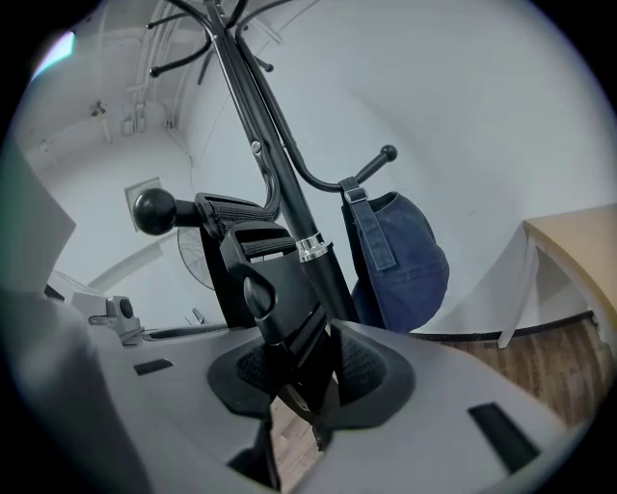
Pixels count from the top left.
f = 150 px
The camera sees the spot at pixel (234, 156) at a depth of 40.8 inches.
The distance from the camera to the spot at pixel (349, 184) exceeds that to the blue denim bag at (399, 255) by 0.8 inches.
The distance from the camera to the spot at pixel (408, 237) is 5.4 inches.
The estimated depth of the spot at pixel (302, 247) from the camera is 7.0 inches.
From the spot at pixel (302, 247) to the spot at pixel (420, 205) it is 23.9 inches.
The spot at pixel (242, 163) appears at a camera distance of 40.0 inches.
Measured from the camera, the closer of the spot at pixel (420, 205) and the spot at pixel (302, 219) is the spot at pixel (302, 219).
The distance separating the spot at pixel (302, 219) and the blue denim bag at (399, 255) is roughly 4.5 inches.
